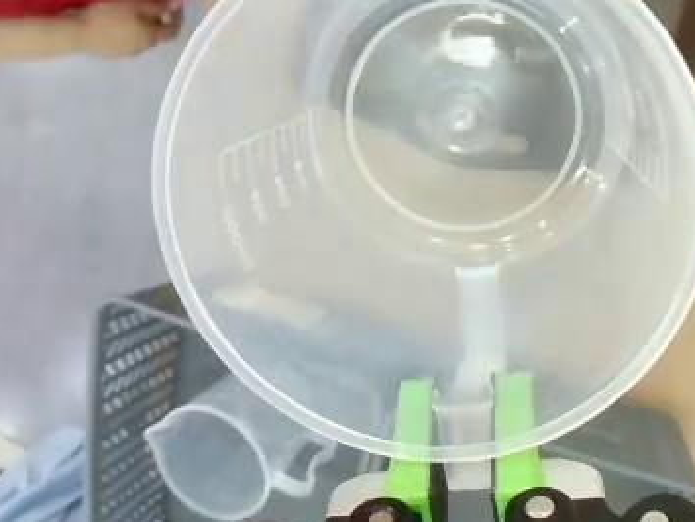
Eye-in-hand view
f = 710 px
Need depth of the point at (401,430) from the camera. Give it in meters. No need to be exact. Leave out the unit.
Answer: 0.13
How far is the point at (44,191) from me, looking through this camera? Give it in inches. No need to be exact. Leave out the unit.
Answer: 71
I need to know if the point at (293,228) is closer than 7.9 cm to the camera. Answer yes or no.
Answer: no
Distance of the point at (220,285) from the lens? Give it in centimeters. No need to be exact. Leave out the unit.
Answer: 13
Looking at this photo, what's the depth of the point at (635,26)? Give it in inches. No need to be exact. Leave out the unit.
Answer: 4
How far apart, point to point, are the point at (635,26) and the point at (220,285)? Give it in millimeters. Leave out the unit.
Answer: 84
